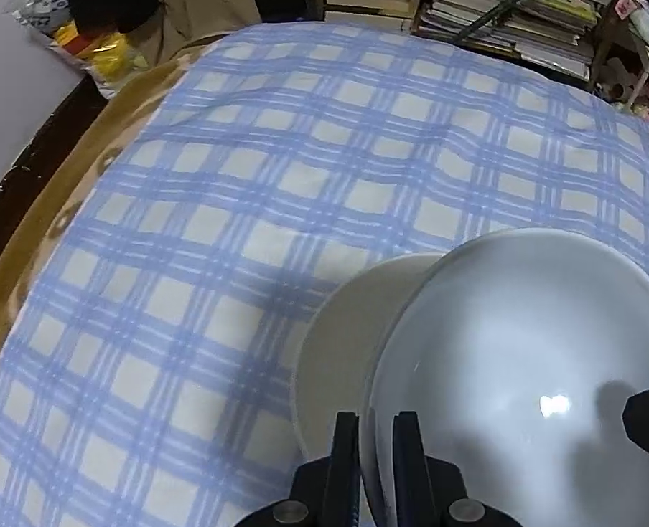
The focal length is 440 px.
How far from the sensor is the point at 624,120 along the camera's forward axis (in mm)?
348

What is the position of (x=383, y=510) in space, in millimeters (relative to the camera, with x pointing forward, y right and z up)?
(100, 14, -63)

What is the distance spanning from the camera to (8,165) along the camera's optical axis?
34.95 inches

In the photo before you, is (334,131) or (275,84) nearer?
(334,131)

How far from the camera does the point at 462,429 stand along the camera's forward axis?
0.140 meters

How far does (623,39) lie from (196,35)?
3.303 ft

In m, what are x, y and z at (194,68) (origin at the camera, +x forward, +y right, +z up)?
(0.431, -0.143, 0.211)

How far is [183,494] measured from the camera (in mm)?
224

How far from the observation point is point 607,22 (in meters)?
0.759

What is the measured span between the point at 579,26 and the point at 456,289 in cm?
99.1

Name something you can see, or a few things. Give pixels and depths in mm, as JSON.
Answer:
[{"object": "cream-white bowl", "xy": [348, 340], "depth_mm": 200}]

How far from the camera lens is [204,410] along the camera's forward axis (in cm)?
24.6

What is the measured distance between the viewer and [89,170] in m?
0.391

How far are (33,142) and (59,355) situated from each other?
94.1 centimetres

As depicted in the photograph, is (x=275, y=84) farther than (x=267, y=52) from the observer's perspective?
No

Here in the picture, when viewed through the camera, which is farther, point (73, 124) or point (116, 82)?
point (73, 124)

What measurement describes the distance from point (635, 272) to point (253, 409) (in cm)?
20.7

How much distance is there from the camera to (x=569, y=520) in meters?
0.116
